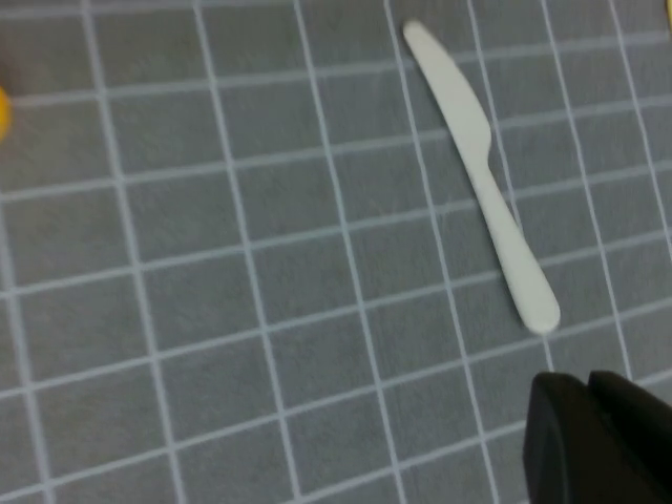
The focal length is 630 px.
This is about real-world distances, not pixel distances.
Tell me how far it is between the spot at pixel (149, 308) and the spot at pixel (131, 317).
9 millimeters
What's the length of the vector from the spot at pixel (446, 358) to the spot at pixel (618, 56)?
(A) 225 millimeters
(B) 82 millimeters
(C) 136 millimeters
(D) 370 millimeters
A
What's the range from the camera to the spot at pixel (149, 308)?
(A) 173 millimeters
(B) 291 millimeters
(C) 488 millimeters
B
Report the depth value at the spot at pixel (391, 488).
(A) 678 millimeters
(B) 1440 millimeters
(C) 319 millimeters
C
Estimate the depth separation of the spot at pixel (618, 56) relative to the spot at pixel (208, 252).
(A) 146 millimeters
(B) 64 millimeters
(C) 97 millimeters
C
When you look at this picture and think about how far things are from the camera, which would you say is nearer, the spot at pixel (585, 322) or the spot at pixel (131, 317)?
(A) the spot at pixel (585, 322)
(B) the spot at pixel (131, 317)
B
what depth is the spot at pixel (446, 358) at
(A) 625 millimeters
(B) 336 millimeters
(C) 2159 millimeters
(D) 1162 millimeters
B
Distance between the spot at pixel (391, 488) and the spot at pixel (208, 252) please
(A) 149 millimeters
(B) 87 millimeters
A
